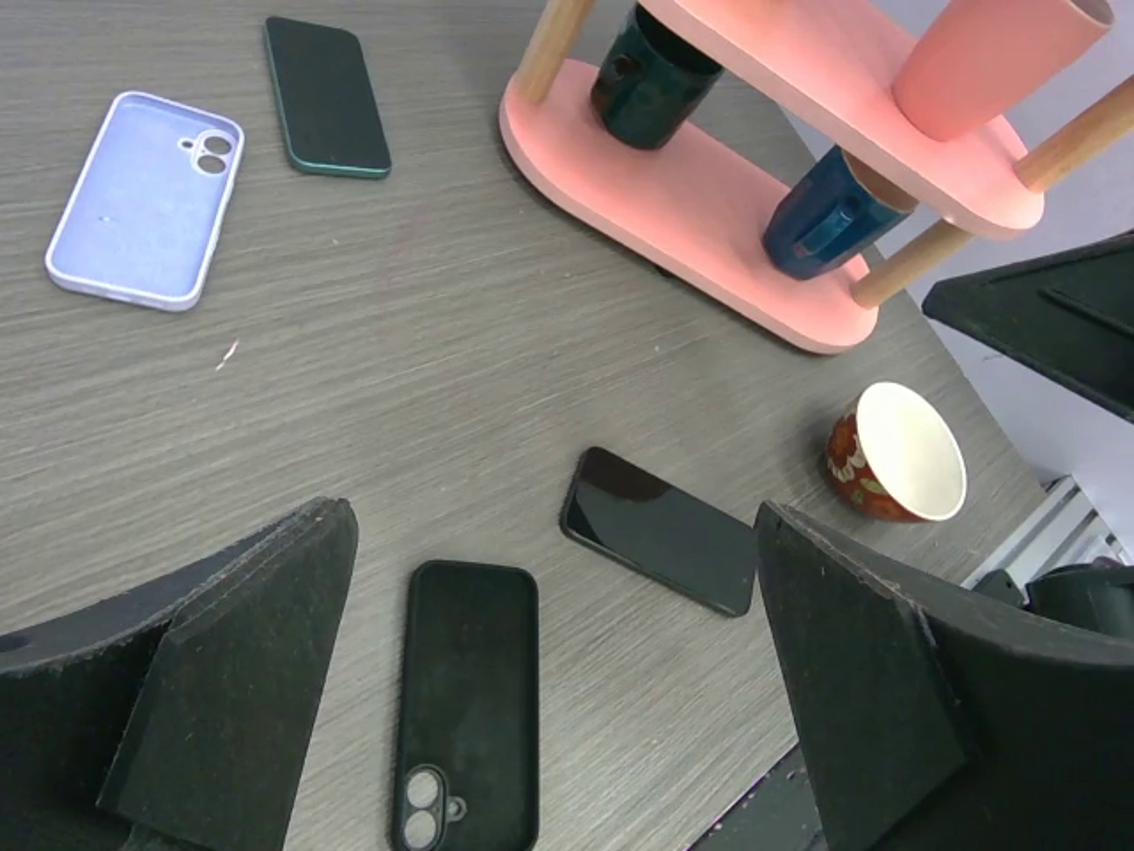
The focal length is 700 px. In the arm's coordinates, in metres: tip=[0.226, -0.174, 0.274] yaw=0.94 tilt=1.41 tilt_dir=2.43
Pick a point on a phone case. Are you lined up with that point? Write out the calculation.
Phone case: pixel (139, 226)
Where the gripper would land, going straight down: (347, 691)
Gap right in the picture ≈ -0.159 m
Gap up in the picture ≈ 0.248 m
Picture right, in the arm's axes = (cos(yaw), sin(yaw)) = (cos(0.94), sin(0.94)) = (0.590, 0.808)
Picture up, in the arm's axes = (-sin(yaw), cos(yaw)) = (-0.808, 0.590)
Move = gap right × picture right + gap up × picture up = -0.159 × (0.590, 0.808) + 0.248 × (-0.808, 0.590) = (-0.294, 0.018) m
Goal = tip + move = (0.226, -0.174) + (-0.294, 0.018) = (-0.068, -0.156) m
Distance to move = √((-0.294)² + 0.018²) = 0.295 m
Lined up (within 0.02 m)? 0.295 ≥ 0.02, so no
